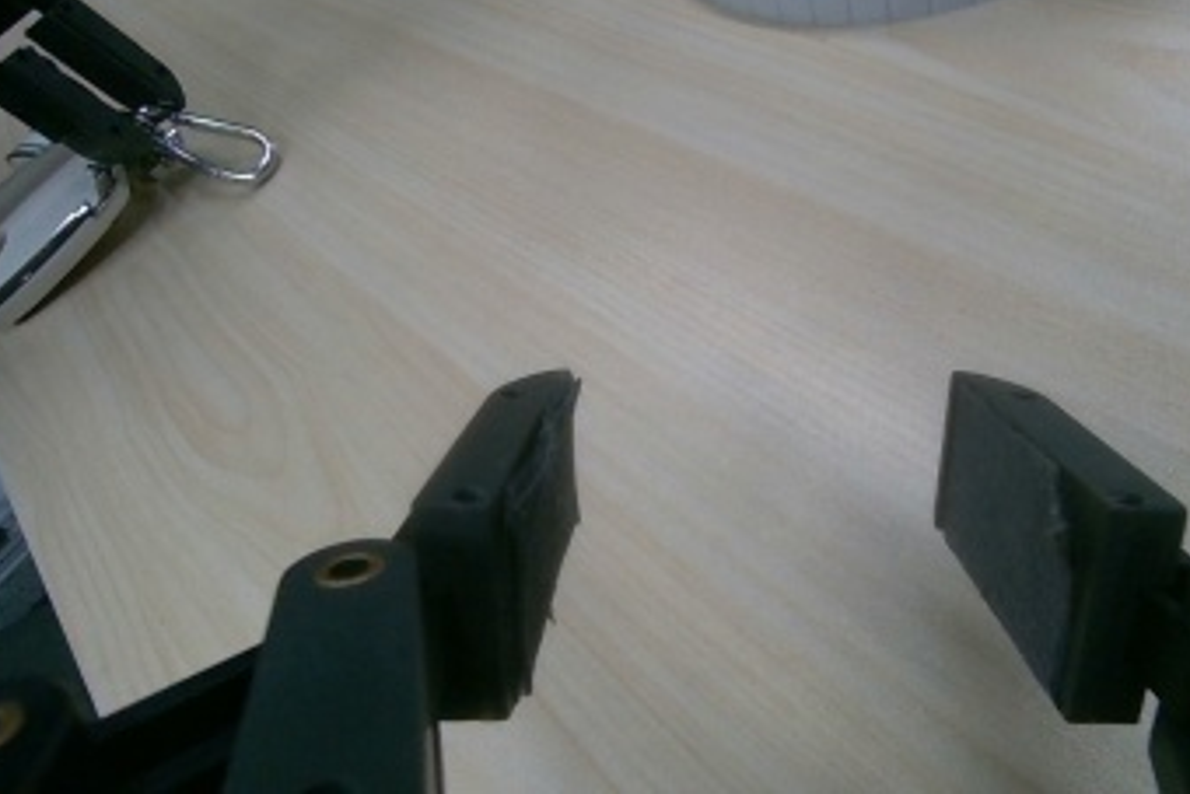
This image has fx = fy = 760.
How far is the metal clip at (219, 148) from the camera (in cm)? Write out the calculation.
Real span ≈ 4.2 cm
Endpoints: (151, 133), (277, 162)
Span in the image = √((277 - 151)² + (162 - 133)²) = 129 px
Depth = focal length × real span / span in the image = 760 × 4.2 / 129 = 24.7 cm
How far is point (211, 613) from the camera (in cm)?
17.7
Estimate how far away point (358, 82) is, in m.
0.27
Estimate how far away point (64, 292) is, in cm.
26.5
